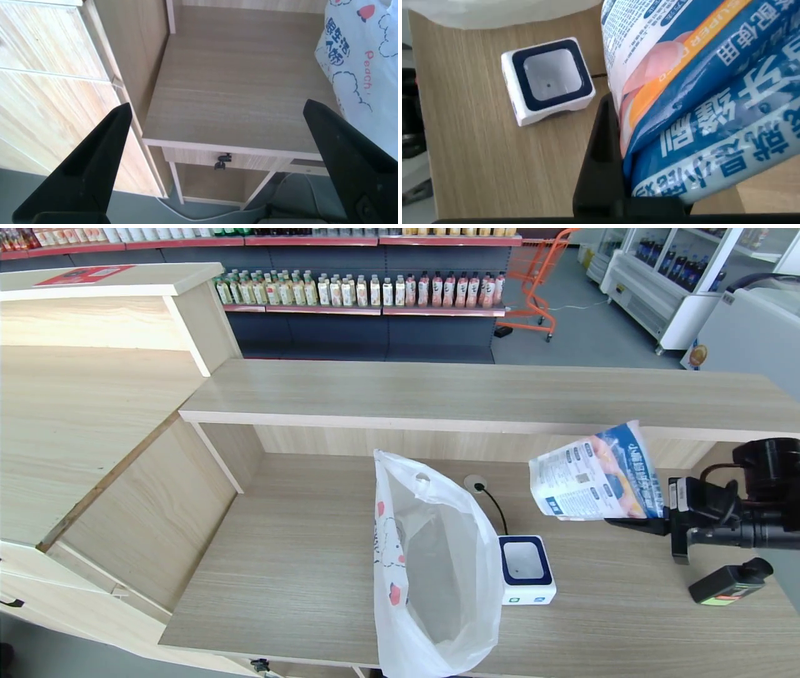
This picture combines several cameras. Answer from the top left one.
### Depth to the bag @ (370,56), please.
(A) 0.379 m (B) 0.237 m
(A)

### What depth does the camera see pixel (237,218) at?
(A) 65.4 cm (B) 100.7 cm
(B)

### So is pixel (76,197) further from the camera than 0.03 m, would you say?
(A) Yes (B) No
(A)

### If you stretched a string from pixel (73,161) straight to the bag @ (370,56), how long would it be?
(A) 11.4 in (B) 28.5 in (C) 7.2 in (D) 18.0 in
(D)

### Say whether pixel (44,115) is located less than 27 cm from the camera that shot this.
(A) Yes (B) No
(B)

